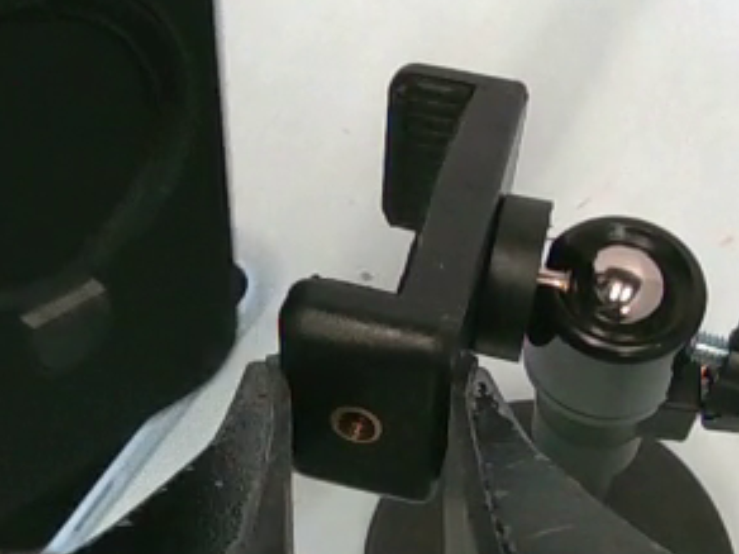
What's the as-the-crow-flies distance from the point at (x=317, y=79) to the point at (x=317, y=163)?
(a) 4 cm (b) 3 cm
a
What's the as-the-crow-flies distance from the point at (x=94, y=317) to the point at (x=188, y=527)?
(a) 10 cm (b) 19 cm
a
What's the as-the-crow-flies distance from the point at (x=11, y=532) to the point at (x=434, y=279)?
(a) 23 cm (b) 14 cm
a
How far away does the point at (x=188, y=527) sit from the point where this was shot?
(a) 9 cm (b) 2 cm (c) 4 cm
a
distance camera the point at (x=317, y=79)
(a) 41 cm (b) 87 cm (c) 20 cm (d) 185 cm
a
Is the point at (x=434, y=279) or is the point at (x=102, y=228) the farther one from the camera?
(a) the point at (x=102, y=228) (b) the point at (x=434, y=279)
a
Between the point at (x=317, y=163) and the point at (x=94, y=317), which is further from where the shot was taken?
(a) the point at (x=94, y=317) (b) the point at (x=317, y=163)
b
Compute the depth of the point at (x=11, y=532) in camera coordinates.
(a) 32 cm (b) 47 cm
a
